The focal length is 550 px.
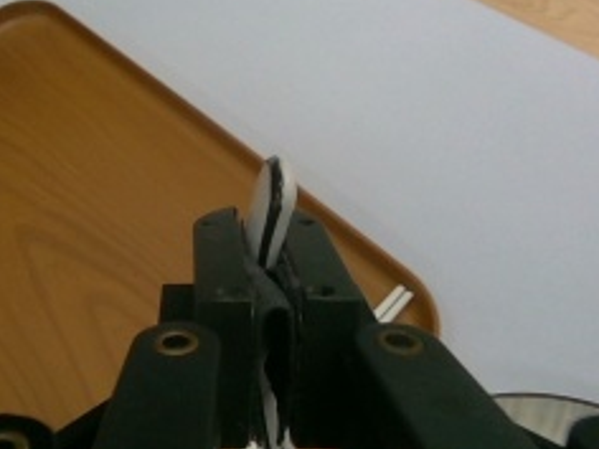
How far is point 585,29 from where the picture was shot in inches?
17.61

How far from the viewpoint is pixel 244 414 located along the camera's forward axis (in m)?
0.078

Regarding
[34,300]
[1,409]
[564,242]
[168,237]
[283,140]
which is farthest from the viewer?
[283,140]

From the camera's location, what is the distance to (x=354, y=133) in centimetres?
35.0

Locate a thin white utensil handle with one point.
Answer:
(272,206)

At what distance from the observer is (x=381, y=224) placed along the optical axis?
1.030 feet

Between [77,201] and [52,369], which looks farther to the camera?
[77,201]

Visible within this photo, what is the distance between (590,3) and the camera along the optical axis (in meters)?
0.465

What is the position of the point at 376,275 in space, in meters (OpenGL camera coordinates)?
(0.038, -0.026, -0.291)

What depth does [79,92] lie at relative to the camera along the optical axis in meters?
0.349

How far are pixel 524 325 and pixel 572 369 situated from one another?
0.027 m

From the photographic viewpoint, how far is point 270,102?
35.8cm

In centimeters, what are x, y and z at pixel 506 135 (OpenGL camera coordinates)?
(12.2, 5.4, -35.7)

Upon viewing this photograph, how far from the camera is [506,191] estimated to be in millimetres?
333

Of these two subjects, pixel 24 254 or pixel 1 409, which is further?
pixel 24 254

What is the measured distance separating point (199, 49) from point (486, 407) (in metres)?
0.362

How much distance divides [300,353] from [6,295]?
9.50 inches

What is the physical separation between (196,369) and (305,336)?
0.062 ft
